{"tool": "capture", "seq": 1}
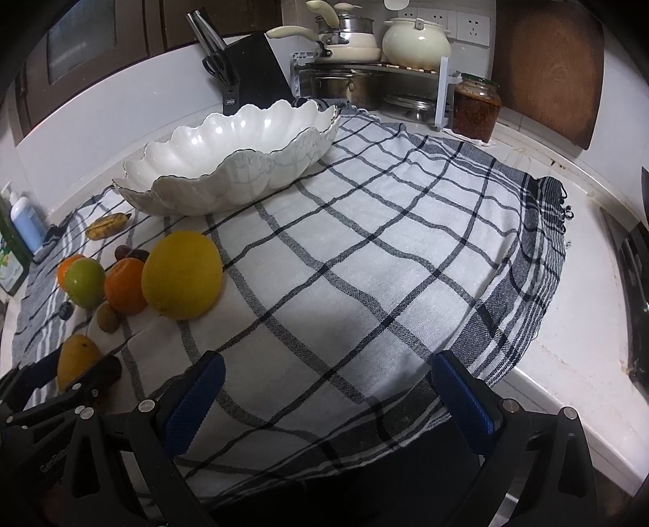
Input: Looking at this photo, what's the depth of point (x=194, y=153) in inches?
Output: Estimated at 12.5in.
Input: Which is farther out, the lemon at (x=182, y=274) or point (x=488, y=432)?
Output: The more distant is the lemon at (x=182, y=274).
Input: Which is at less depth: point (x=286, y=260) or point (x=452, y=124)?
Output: The nearer one is point (x=286, y=260).
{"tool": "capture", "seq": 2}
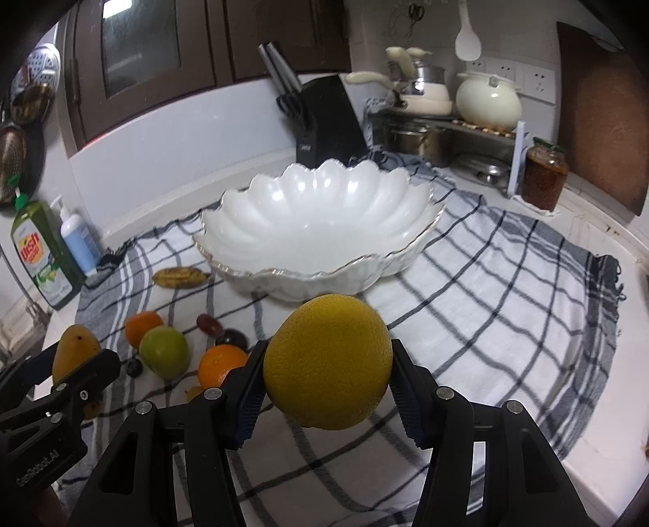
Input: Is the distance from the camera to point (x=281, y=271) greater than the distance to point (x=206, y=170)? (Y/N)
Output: N
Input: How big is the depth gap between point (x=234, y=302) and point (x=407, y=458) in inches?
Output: The gap is 5.0in.
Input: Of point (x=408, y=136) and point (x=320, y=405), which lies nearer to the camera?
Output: Closer: point (x=320, y=405)
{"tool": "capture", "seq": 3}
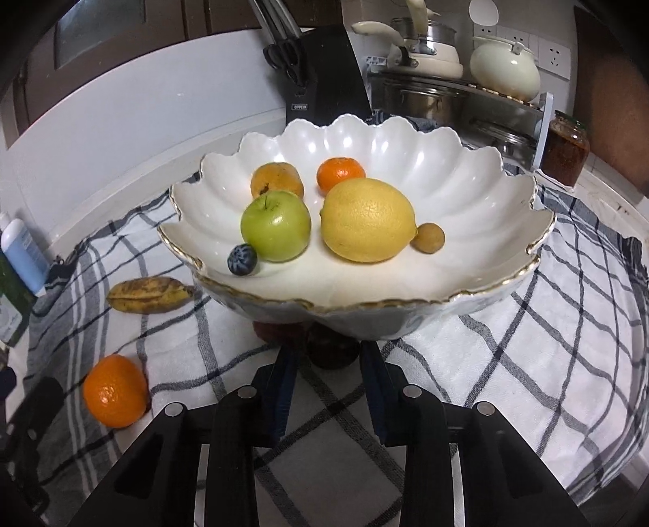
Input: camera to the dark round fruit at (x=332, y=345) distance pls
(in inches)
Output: Close to 4.5in.
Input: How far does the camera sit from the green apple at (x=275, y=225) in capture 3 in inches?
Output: It's roughly 6.0in from the lens.
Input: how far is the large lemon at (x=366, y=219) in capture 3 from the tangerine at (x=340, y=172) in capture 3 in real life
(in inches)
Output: ~3.8in
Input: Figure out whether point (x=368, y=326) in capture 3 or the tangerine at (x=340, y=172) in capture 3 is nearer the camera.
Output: Point (x=368, y=326) in capture 3, by the look of it.
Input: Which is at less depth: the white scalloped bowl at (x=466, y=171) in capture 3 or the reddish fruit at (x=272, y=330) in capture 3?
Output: The reddish fruit sits closer.
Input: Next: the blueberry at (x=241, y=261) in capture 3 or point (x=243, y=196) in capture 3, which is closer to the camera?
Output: Closer: the blueberry at (x=241, y=261) in capture 3
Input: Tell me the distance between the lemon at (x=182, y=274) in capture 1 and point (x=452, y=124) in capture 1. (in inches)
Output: About 21.8in.
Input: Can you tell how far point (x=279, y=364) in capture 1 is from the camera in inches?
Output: Somewhere near 5.3in.
